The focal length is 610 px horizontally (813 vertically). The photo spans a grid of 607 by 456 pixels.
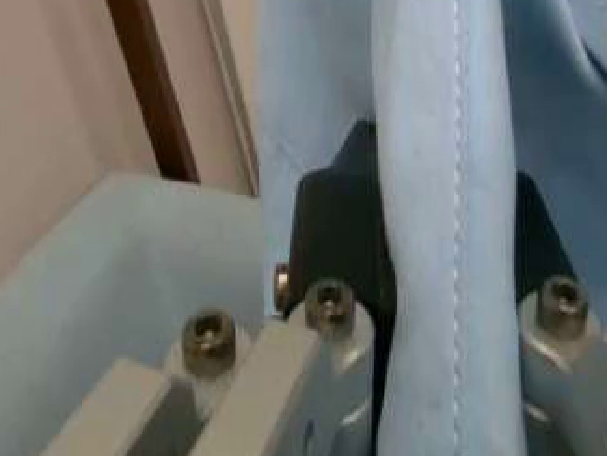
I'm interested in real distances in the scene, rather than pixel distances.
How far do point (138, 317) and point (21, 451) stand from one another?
16.1 centimetres

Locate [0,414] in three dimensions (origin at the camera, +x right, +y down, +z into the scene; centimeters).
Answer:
(-25.6, 11.7, 53.6)

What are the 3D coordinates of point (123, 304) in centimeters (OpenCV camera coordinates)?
(-18.9, 5.9, 65.6)

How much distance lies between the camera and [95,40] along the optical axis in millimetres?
841

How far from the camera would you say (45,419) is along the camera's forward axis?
0.565 meters

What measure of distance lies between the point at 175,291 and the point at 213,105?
53.7cm

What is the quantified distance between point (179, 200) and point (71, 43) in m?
0.242

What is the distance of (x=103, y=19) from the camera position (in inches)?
33.84

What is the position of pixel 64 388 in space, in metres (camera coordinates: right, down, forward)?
(-0.221, 0.110, 0.584)

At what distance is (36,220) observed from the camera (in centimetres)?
73.0

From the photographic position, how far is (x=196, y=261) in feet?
2.252

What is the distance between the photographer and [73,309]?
2.008 ft

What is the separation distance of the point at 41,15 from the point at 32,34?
25 mm

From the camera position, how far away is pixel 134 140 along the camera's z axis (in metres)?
0.920

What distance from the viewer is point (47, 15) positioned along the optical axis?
0.760 m

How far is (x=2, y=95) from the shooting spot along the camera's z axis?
2.273ft
